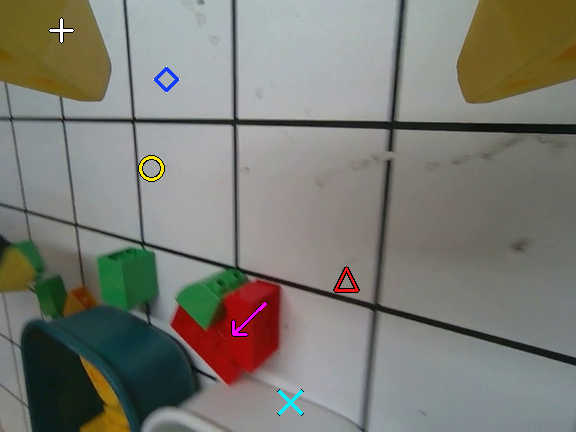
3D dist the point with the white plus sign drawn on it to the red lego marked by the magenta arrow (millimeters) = 184
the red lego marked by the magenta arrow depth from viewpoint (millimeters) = 219
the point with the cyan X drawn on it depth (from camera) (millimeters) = 232
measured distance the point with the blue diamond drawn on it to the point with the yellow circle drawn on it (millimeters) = 68
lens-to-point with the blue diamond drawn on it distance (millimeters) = 248
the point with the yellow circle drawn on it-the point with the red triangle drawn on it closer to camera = point with the red triangle drawn on it
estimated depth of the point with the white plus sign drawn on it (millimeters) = 76
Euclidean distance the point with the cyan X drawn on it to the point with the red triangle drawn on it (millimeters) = 95
